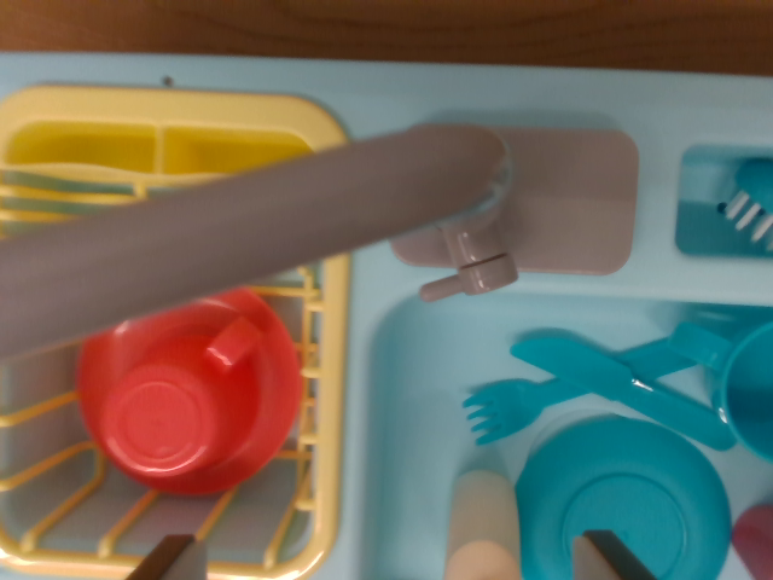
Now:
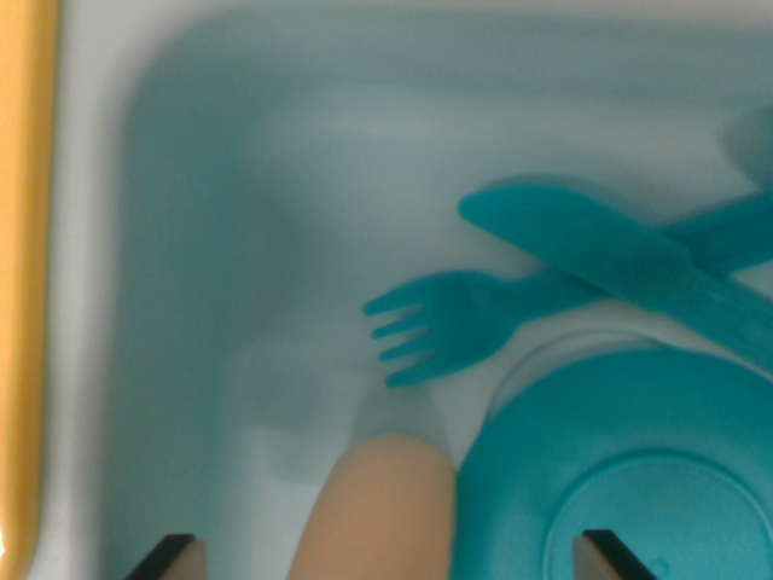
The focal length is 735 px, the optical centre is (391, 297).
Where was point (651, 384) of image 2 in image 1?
[615, 439]
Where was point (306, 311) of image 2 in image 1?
[429, 405]
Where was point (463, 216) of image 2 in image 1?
[512, 354]
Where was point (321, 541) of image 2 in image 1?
[462, 525]
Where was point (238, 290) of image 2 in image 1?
[395, 396]
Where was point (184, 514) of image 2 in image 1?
[378, 515]
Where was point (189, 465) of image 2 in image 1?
[380, 490]
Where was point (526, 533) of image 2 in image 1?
[552, 519]
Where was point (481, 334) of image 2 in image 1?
[524, 414]
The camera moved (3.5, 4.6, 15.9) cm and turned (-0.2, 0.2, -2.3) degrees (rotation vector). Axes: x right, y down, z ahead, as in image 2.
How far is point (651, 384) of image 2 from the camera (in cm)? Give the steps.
Same point in image 1: (615, 439)
Lens distortion: small
With the camera's turn undone = (615, 439) rotated by (0.2, -0.2, 2.3) degrees = (606, 445)
Disparity in y = 445 - 384 = 61 px
Pixels from centre = 445 - 297 = 148 px
Depth = (focal length * move down - pixels from centre * move ahead) / disparity = (735 * 4.6 - 148 * 15.9) / 61 = (3381 - 2353.2) / 61 = 1027.8 / 61 = 16.8 cm
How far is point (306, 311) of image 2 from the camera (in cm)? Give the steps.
Same point in image 1: (429, 405)
Lens distortion: small
With the camera's turn undone = (429, 405) rotated by (0.2, -0.2, 2.3) degrees = (422, 404)
Disparity in x = 422 - 306 = 116 px
Pixels from centre = 422 - 391 = 31 px
Depth = (focal length * move right - pixels from centre * move ahead) / disparity = (735 * 3.5 - 31 * 15.9) / 116 = (2572.5 - 492.9) / 116 = 2079.6 / 116 = 17.9 cm
